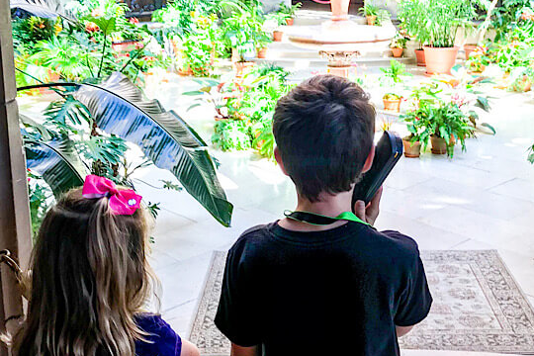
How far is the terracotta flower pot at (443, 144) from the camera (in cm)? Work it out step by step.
Opposite edges: (430, 145), (454, 145)
True size ~ 23.3 cm
Size in pixels = 454 - 430 = 24 px
Focal length ~ 730 px
Depth = focal length * true size / size in pixels = 730 * 23.3 / 24 = 708.7 cm
